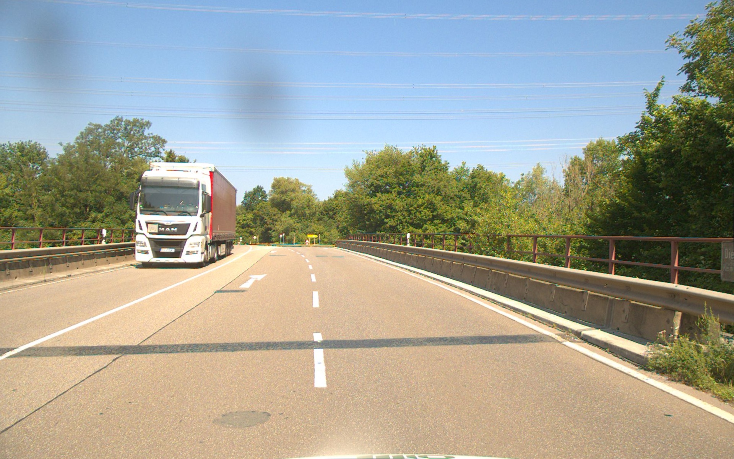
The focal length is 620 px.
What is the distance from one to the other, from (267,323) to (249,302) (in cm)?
296

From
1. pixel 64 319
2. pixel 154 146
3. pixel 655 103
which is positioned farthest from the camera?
pixel 154 146

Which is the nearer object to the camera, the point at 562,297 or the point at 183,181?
the point at 562,297

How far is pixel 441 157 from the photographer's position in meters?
67.4

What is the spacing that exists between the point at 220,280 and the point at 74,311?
267 inches

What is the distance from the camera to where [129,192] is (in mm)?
57373

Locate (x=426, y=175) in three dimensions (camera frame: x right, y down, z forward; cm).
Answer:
(558, -501, 6475)

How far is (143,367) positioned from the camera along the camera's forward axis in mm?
6745

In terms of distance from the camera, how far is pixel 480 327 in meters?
9.67

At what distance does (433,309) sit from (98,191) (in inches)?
2050

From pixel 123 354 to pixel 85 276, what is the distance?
1306 cm

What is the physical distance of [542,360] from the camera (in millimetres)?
7134

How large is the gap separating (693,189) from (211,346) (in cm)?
1031

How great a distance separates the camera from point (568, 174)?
6197 cm

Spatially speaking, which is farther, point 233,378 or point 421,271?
point 421,271

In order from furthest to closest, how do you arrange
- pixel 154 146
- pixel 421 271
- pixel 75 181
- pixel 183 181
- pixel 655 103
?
pixel 154 146
pixel 75 181
pixel 183 181
pixel 421 271
pixel 655 103

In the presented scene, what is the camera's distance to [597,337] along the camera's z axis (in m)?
8.39

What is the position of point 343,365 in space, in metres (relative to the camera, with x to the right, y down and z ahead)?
(-0.33, 1.49, 6.92)

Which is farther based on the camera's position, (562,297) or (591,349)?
(562,297)

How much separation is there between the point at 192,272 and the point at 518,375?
16530 mm

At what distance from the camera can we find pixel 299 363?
6.93m

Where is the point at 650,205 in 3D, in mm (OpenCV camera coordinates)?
(6229, -444, 13872)

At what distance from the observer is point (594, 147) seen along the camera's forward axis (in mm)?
68714
